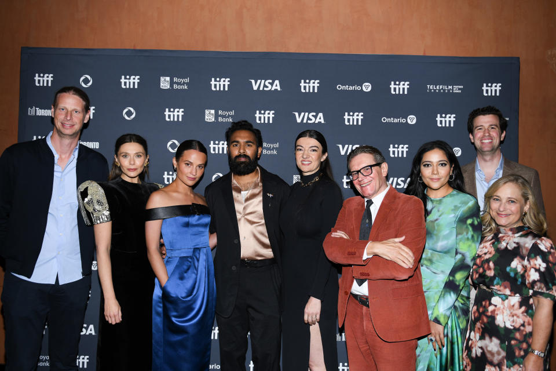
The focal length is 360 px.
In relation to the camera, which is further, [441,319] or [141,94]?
[141,94]

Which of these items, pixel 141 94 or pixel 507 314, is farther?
pixel 141 94

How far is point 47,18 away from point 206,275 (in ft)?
10.8

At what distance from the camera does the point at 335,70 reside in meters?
3.66

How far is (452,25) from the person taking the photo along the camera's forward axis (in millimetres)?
3844

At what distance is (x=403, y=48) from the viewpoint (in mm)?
3828

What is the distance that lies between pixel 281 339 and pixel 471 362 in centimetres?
138

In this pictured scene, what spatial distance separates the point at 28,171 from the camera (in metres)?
2.77

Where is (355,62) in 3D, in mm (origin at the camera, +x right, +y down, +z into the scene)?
(793, -1263, 3658)

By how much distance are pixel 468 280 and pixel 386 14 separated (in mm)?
2814

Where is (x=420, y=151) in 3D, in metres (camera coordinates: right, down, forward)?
(1.08, -0.26, 2.72)

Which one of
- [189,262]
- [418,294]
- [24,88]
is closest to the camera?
[418,294]

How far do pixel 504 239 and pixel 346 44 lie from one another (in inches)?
97.8

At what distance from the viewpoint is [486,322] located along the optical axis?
233 centimetres

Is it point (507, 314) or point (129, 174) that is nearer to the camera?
point (507, 314)

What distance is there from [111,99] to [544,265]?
3879mm

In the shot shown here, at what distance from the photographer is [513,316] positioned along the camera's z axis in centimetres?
226

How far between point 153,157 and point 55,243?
1.23m

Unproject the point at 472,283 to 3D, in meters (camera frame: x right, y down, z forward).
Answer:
(1.36, 0.68, 2.50)

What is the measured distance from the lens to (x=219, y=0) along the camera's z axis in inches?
150

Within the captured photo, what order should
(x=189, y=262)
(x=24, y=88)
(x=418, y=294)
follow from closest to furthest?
(x=418, y=294) → (x=189, y=262) → (x=24, y=88)

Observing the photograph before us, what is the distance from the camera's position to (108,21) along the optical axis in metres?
3.82

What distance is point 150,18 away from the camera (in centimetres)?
381
